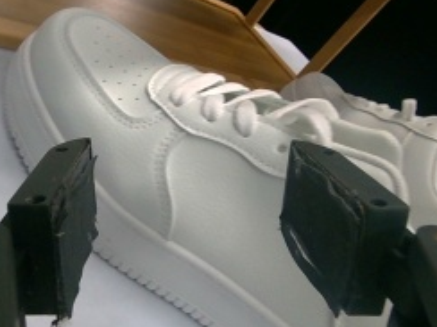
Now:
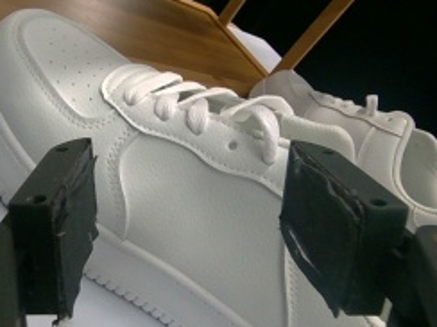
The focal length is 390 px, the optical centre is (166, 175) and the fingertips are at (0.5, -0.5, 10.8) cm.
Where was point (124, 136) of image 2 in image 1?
[171, 136]
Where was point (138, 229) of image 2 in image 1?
[183, 230]
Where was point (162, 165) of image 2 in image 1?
[208, 166]
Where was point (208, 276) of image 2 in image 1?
[252, 279]
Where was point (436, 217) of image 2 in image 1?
out of view
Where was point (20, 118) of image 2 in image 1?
[67, 116]
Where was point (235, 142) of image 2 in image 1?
[284, 145]
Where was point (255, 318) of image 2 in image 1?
[298, 323]
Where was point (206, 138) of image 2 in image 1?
[254, 140]
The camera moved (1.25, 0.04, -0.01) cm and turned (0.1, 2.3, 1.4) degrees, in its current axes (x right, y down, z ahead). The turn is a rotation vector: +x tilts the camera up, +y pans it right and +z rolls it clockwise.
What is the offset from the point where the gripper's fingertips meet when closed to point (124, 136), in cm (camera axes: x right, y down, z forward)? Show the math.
Same point in image 1: (171, 136)
Lens distortion: small
Without the rotation = (171, 136) rotated by (-0.1, -2.3, -1.4) degrees = (154, 137)
Parallax in x = 154 - 124 = 30 px
Pixels from centre = 154 - 166 = -12 px
Depth = (focal length * move right - pixels from centre * move ahead) / parallax = (390 * 1.25 - (-12) * (-0.01)) / 30 = (487.5 - 0.12) / 30 = 487.38 / 30 = 16.2 cm
Right of the camera = (x - centre x) * depth / focal length = (124 - 166) * 16.2 / 390 = -1.7 cm
Down from the camera = (y - centre y) * depth / focal length = (136 - 175) * 16.2 / 390 = -1.6 cm
Offset = (right, down, depth) - fingertips = (-1.7, -1.6, 16.2) - (0.5, -0.5, 10.8) = (-2.2, -1.1, 5.4) cm
Would the fingertips close on that exact spot? no
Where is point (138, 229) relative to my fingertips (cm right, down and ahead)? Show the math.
Same point in image 1: (183, 230)
Lens distortion: small
Without the rotation = (183, 230) rotated by (-0.1, -2.3, -1.4) degrees = (169, 230)
Parallax in x = 169 - 138 = 31 px
Pixels from centre = 169 - 166 = 3 px
Depth = (focal length * move right - pixels from centre * move ahead) / parallax = (390 * 1.25 - 3 * (-0.01)) / 31 = (487.5 - (-0.03)) / 31 = 487.53 / 31 = 15.7 cm
Right of the camera = (x - centre x) * depth / focal length = (138 - 166) * 15.7 / 390 = -1.1 cm
Down from the camera = (y - centre y) * depth / focal length = (229 - 175) * 15.7 / 390 = 2.2 cm
Offset = (right, down, depth) - fingertips = (-1.1, 2.2, 15.7) - (0.5, -0.5, 10.8) = (-1.6, 2.7, 4.9) cm
Would the fingertips close on that exact spot? no
